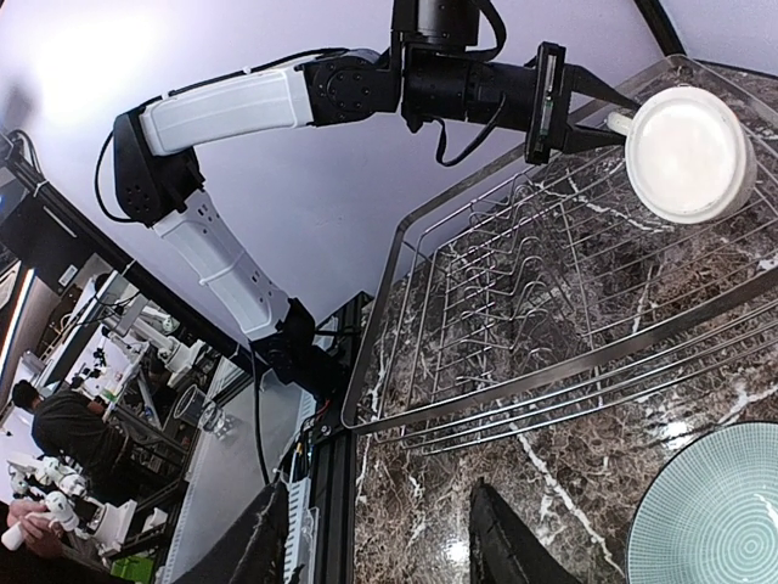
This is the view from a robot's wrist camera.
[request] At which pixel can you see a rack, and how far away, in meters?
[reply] column 511, row 293, 0.464 metres
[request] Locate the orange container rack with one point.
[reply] I don't see any orange container rack in this image.
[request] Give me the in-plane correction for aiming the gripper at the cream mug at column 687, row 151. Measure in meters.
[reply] 0.217 metres right and 0.080 metres up to line up with the cream mug at column 687, row 151.
